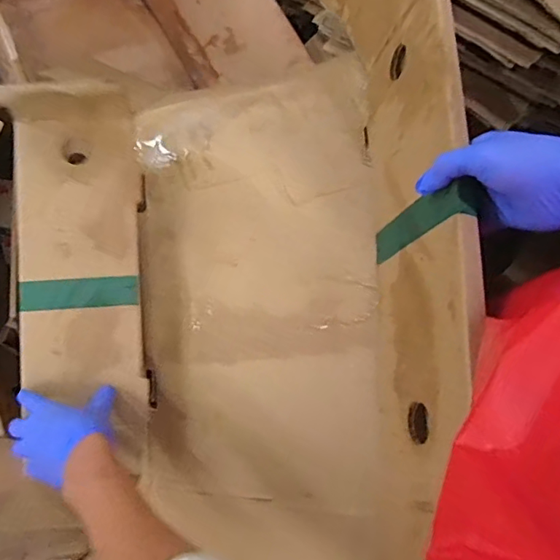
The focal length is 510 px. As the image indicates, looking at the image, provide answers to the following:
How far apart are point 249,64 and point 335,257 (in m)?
0.506

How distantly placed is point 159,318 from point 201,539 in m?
0.295

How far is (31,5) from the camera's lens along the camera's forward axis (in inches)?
34.16

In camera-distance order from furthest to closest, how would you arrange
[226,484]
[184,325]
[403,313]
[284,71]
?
[284,71], [184,325], [226,484], [403,313]

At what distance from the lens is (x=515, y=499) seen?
232mm

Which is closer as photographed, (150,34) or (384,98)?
(384,98)

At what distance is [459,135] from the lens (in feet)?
1.534

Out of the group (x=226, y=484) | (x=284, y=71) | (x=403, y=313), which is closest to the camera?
(x=403, y=313)

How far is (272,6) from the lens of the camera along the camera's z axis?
0.938 meters

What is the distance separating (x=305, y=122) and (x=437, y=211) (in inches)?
10.68

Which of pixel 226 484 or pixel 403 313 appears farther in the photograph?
pixel 226 484

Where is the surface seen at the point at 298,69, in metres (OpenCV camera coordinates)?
(0.029, -0.370, 0.902)

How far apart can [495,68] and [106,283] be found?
63.7 centimetres

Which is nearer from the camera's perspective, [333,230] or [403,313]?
[403,313]

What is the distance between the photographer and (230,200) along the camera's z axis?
69.4 cm

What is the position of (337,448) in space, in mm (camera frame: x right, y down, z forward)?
(60, 186, 577)

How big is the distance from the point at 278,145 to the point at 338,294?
8.68 inches

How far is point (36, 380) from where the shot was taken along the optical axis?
63.1 centimetres

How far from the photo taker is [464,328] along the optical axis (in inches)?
16.77

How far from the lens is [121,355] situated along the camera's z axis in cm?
65.2

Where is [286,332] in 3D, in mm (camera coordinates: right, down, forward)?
(6, 66, 643)

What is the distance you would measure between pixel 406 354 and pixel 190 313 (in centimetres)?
31.8

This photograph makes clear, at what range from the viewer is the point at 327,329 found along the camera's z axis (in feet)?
2.032
